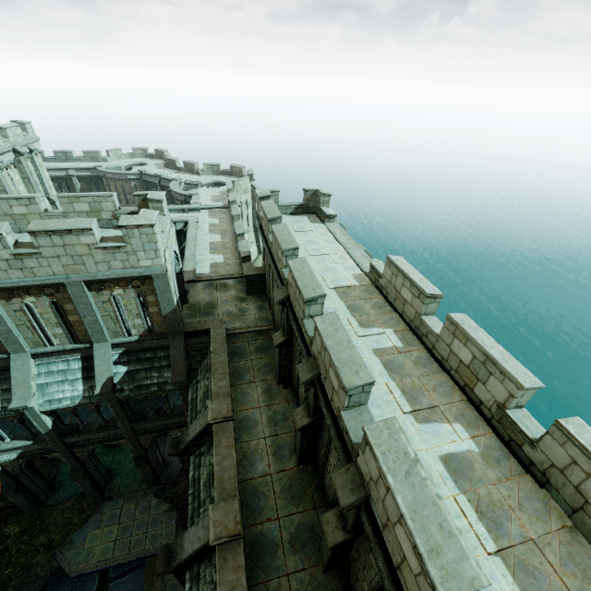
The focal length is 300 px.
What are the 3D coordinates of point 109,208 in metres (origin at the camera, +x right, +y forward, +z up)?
(-8.54, 13.55, 4.00)

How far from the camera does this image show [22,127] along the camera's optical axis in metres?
25.7

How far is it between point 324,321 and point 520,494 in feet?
16.4

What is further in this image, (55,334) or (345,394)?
(55,334)

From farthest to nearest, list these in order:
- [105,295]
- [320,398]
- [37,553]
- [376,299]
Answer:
[37,553], [105,295], [376,299], [320,398]

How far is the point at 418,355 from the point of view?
8375 mm

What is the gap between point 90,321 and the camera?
12789 millimetres

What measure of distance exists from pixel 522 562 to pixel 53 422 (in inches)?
717

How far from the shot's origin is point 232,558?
25.3ft

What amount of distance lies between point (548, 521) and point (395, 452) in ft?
10.6

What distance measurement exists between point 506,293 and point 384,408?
2722 inches

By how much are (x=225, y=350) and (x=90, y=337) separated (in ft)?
20.4

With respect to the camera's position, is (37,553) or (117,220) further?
(37,553)

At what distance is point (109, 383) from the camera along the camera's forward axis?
1344 centimetres

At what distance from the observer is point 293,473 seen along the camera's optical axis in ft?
33.1

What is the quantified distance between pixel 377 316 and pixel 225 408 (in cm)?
649

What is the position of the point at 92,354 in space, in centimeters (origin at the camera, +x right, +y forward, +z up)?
(-960, 1399, -278)

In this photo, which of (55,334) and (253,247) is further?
(253,247)

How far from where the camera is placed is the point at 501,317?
5175 cm

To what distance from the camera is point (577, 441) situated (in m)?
5.01

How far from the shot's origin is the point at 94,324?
42.4 ft

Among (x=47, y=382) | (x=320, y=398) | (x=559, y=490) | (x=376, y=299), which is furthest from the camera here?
(x=47, y=382)

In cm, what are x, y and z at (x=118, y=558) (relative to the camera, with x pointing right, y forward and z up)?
(-951, 1589, -1413)
